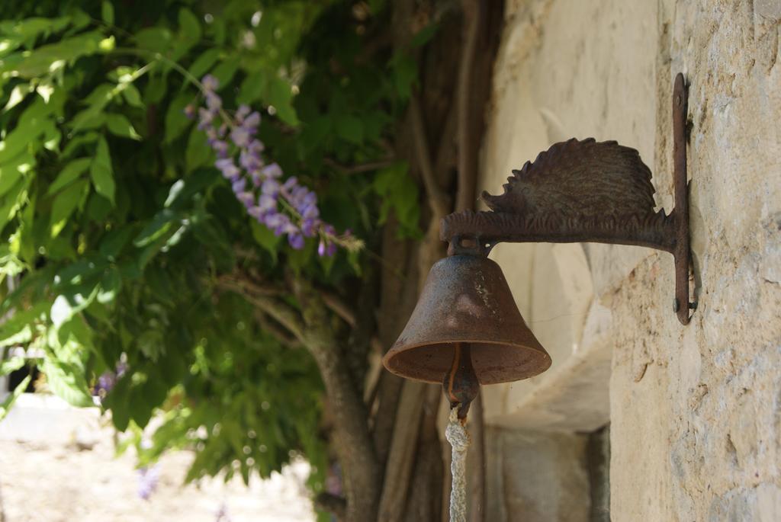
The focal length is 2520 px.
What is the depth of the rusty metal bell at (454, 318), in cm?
161.4
